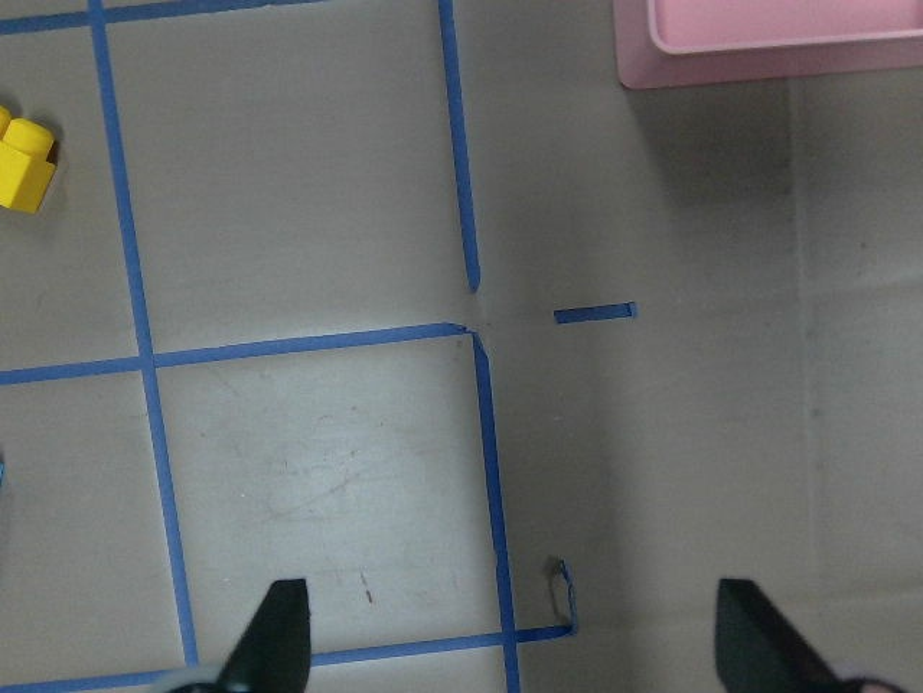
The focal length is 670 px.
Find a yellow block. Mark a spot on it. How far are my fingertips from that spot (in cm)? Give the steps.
Where the fingertips would meet: at (517, 589), depth: about 16.0 cm
Yellow block: at (22, 162), depth: about 43.8 cm
Ahead = object depth - fingertip depth = 43.8 - 16.0 = 27.8 cm
Right of the fingertips: about -30.4 cm
Down from the fingertips: about -18.0 cm
Straight-line distance = sqrt(ahead^2 + right^2 + down^2) = sqrt(27.8^2 + (-30.4)^2 + (-18.0)^2) = 45.0 cm
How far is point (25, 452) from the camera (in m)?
0.486
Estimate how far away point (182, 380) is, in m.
0.484
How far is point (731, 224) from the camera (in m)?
0.482
